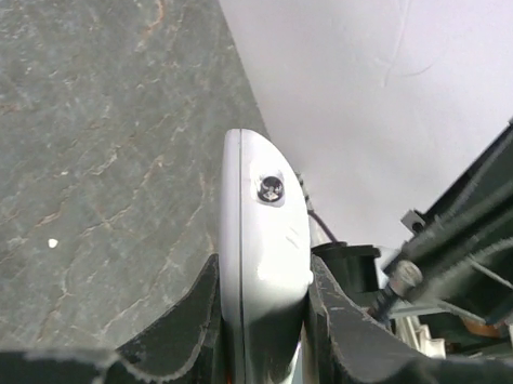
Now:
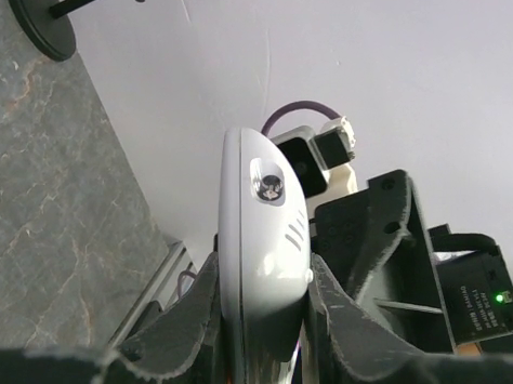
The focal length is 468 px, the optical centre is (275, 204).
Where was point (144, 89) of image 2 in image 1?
[271, 12]
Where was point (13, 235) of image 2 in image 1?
[147, 167]
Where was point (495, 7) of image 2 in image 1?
out of view
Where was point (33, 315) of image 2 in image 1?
[164, 247]
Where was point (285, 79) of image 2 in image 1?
[428, 2]
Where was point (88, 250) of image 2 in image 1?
[213, 183]
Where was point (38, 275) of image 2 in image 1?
[169, 207]
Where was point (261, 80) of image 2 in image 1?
[400, 3]
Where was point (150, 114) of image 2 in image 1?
[276, 39]
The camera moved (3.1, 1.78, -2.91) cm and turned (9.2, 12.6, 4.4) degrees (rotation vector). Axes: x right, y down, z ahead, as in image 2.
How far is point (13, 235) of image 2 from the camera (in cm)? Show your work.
In image 1: (147, 167)
Lens distortion: small
Corrected for the turn = (147, 167) rotated by (-9.2, -12.6, -4.4) degrees = (27, 258)
Parallax in y = 258 − 235 = 23 px
Pixels from centre = 258 − 204 = 54 px
Depth = (focal length × move down − pixels from centre × move ahead) / parallax = (468 × 1.78 − 54 × (-2.91)) / 23 = (833.04 − (-157.14)) / 23 = 990.18 / 23 = 43.1 cm
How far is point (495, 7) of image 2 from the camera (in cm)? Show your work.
In image 1: out of view, so can't triangulate
Estimated depth ≈ 71.2 cm
